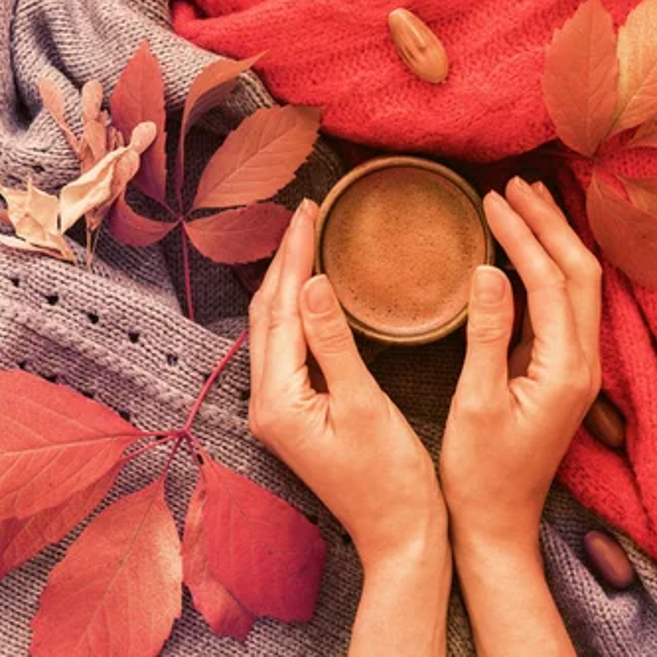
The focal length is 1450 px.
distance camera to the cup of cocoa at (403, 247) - 64 cm
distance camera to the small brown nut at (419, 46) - 64 cm
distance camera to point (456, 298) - 64 cm
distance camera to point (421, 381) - 70 cm
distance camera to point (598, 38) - 59 cm
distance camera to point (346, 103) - 65 cm
